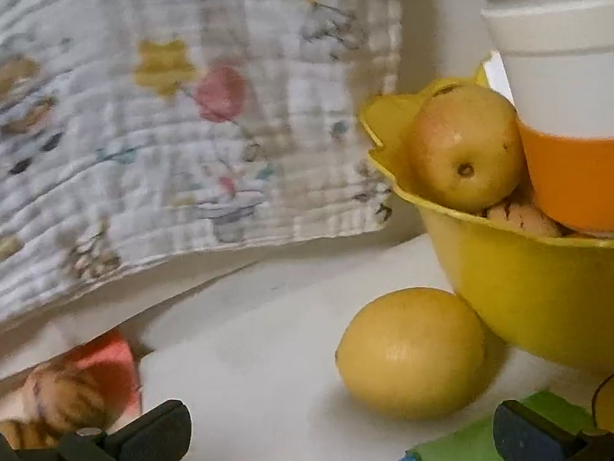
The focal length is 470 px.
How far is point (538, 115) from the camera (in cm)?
15.6
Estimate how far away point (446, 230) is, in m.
0.168
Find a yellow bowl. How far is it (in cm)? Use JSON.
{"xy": [579, 301], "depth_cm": 14.0}
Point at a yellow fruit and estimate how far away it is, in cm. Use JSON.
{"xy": [411, 352], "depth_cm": 17.9}
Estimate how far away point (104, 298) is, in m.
0.250
